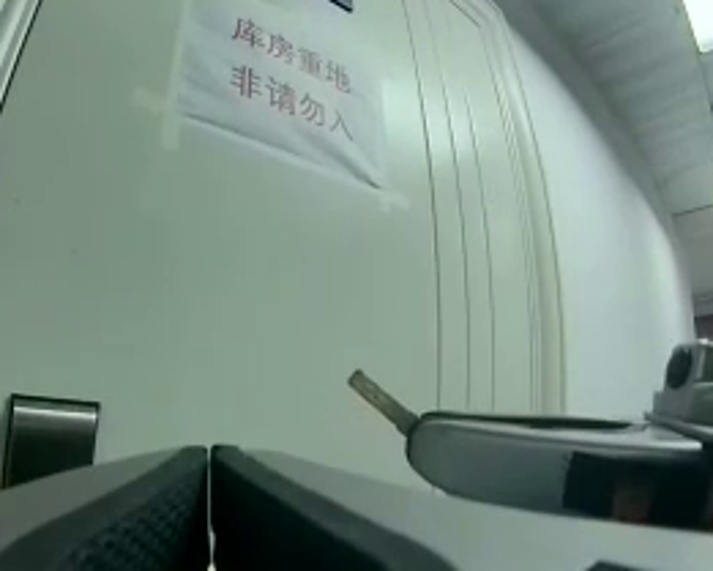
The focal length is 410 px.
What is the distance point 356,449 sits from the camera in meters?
0.461

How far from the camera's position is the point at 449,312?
625 millimetres

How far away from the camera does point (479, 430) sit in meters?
0.155

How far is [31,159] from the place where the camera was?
248 millimetres

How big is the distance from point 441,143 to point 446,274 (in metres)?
0.225

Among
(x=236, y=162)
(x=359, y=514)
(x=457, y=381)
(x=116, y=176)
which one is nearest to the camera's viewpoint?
(x=359, y=514)

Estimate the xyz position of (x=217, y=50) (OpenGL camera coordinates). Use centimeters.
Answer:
(-13.8, 26.2, -39.6)

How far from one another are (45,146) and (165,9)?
221 mm

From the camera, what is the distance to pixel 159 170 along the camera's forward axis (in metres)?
0.332

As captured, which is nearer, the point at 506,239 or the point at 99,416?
the point at 99,416

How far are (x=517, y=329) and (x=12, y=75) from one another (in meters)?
0.829

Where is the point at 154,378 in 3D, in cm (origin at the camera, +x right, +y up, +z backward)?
(-16.0, -8.1, -30.7)

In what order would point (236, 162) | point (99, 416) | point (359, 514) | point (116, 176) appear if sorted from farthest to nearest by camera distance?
1. point (236, 162)
2. point (116, 176)
3. point (99, 416)
4. point (359, 514)

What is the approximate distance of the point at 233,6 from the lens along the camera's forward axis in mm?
424

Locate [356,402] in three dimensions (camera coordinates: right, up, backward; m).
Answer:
(0.003, -0.130, -0.470)

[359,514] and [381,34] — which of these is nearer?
[359,514]

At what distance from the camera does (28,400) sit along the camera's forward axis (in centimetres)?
22.9

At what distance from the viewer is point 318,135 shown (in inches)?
19.07

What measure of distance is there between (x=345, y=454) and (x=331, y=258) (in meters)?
0.216

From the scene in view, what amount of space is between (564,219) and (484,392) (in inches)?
23.16

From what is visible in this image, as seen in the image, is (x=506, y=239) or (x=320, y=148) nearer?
(x=320, y=148)

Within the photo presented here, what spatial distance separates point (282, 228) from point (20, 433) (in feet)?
1.019

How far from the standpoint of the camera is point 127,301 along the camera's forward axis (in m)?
0.298
